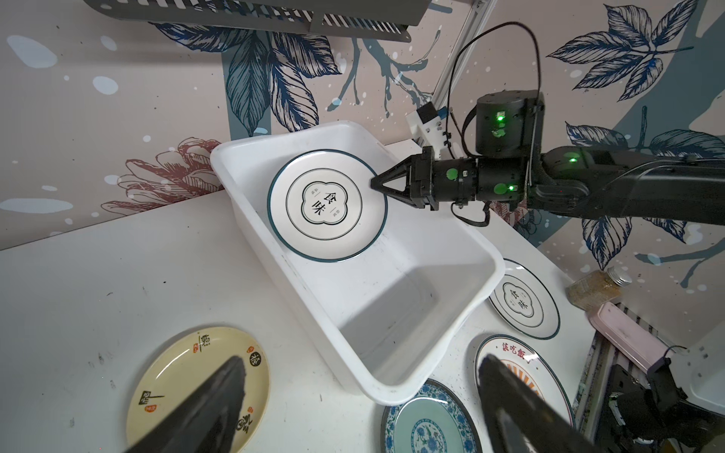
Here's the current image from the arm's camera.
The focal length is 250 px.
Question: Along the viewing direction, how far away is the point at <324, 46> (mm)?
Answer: roughly 506 mm

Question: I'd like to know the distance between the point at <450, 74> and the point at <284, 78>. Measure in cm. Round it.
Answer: roughly 54 cm

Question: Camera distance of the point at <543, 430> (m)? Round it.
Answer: roughly 0.06 m

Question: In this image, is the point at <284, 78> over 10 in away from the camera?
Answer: yes

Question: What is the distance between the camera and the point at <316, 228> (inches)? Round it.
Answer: roughly 15 in

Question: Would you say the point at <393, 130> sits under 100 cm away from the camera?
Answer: yes

